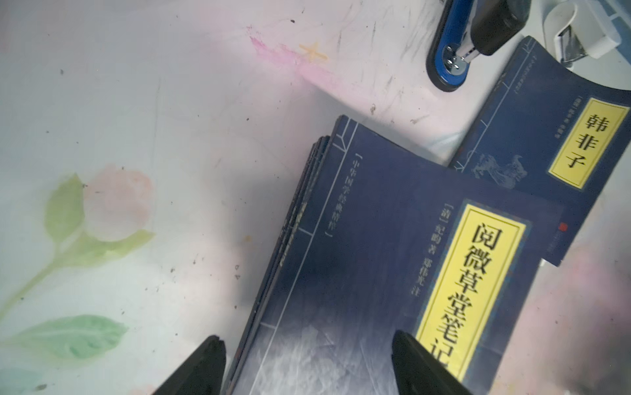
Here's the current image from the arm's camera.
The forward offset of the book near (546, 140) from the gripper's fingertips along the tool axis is 16.6 centimeters.
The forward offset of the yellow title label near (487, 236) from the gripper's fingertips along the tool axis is 4.3 centimeters.
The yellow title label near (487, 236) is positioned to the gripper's right.
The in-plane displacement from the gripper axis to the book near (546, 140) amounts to 24.0 centimeters right and 4.7 centimeters up.
